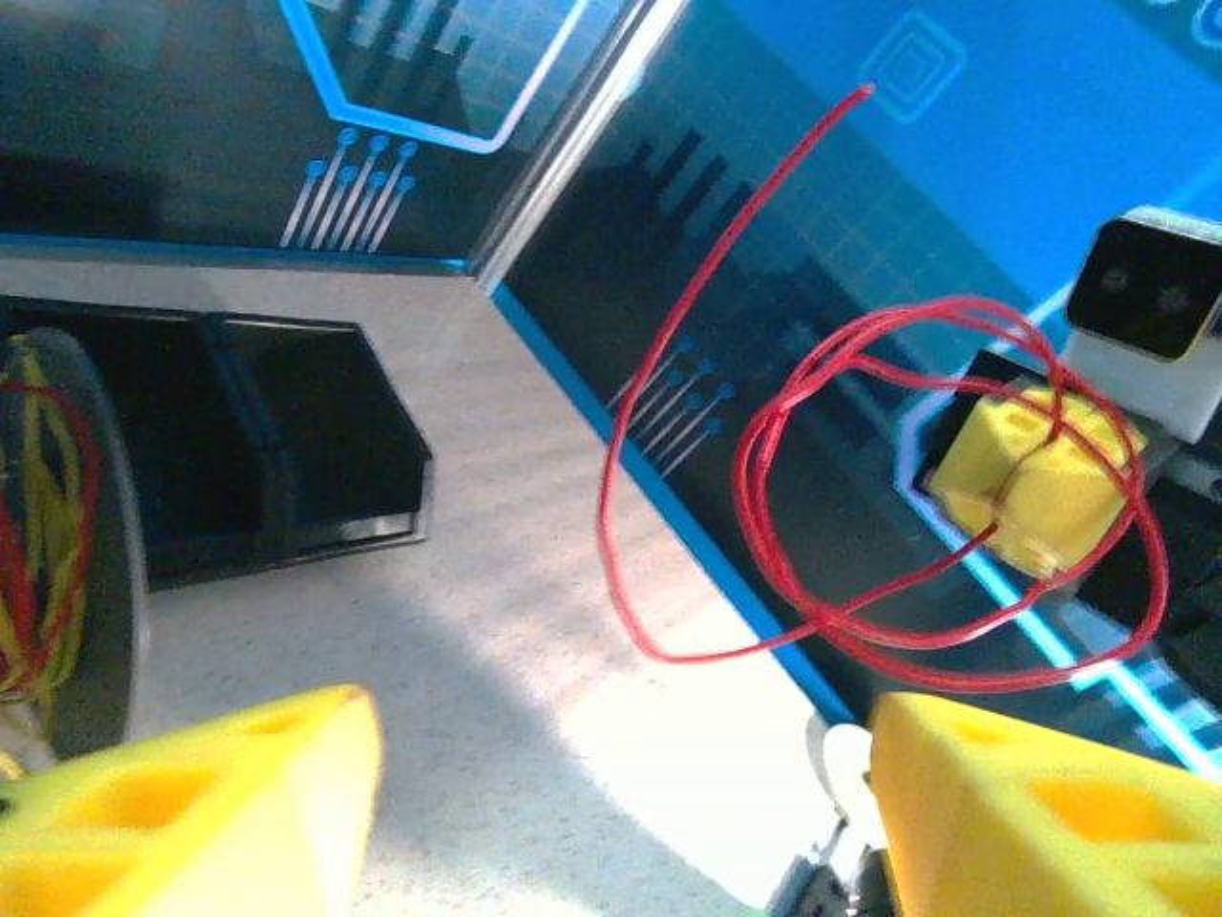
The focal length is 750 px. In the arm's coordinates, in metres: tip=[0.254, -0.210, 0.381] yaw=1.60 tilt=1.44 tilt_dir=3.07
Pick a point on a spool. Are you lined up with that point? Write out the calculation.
Spool: at (58, 545)
Where the gripper would land, going straight down: below the image
Gap right in the image ≈ -0.113 m
Gap up in the image ≈ 0.152 m
Image right, in the arm's axes = (cos(yaw), sin(yaw)) = (cos(1.60), sin(1.60)) = (-0.029, 1.000)
Image up, in the arm's axes = (-sin(yaw), cos(yaw)) = (-1.000, -0.029)
Move = gap right × image right + gap up × image up = -0.113 × (-0.029, 1.000) + 0.152 × (-1.000, -0.029) = (-0.149, -0.117) m
Target = tip + move = (0.254, -0.210) + (-0.149, -0.117) = (0.105, -0.327) m
Distance to move = √((-0.149)² + (-0.117)²) = 0.189 m
Lined up (within 0.02 m)? 0.189 ≥ 0.02, so no
